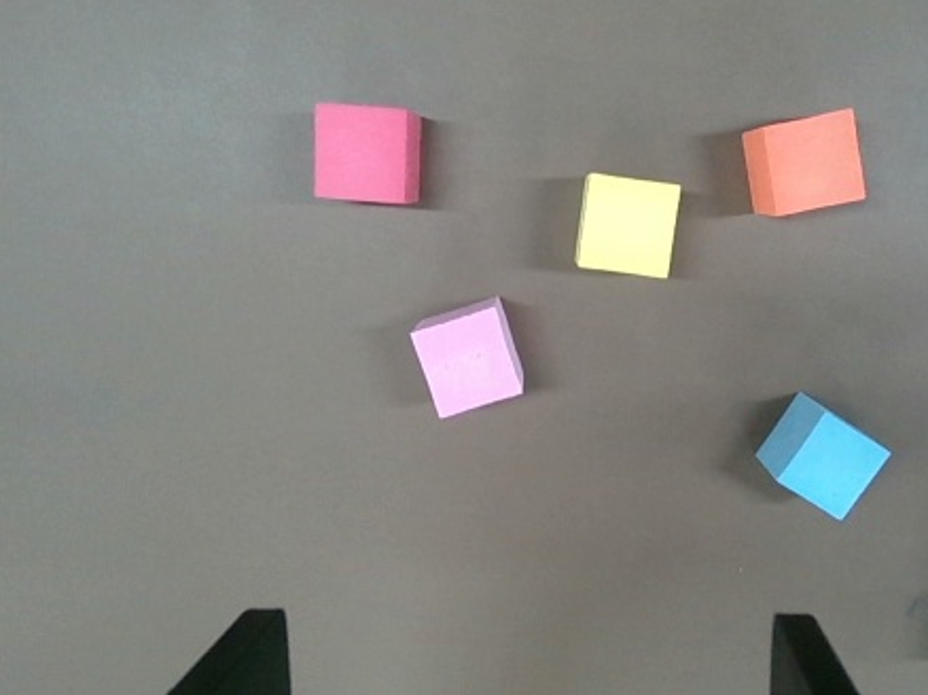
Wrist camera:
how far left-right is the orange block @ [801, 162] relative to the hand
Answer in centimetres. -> 15.6 cm right.
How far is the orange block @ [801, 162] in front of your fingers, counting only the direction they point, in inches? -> About 15.5 in.
